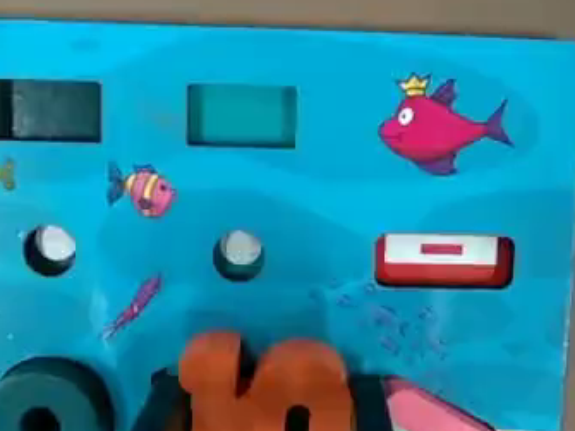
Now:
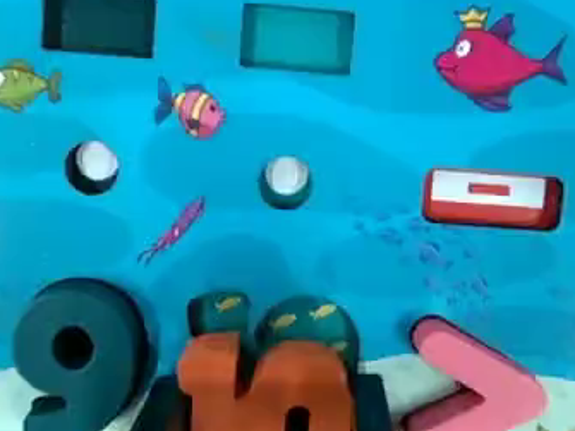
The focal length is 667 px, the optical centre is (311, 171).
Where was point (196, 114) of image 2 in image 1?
[147, 194]
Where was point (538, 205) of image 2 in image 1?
[491, 262]
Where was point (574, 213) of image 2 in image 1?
[526, 270]
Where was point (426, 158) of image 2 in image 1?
[376, 225]
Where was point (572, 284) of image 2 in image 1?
[528, 338]
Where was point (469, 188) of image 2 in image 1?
[422, 249]
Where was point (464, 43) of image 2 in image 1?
[406, 111]
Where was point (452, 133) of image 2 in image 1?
[400, 198]
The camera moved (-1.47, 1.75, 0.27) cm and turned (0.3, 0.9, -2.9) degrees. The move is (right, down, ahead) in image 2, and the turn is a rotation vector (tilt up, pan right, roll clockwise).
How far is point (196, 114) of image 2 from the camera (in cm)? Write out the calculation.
Match in image 1: (147, 194)
Lens distortion: small
With the camera's turn undone = (147, 194) rotated by (-0.3, -0.9, 2.9) degrees = (135, 189)
Disparity in y = 189 − 114 = 75 px
Pixels from centre = 189 − 171 = 18 px
Depth = (focal length × move down − pixels from centre × move ahead) / disparity = (667 × 1.75 − 18 × 0.27) / 75 = (1167.25 − 4.86) / 75 = 1162.39 / 75 = 15.5 cm
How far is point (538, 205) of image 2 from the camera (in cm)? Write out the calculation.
Match in image 1: (491, 262)
Lens distortion: small
With the camera's turn undone = (491, 262) rotated by (-0.3, -0.9, 2.9) degrees = (475, 274)
Disparity in y = 274 − 205 = 69 px
Pixels from centre = 274 − 171 = 103 px
Depth = (focal length × move down − pixels from centre × move ahead) / disparity = (667 × 1.75 − 103 × 0.27) / 69 = (1167.25 − 27.81) / 69 = 1139.44 / 69 = 16.5 cm
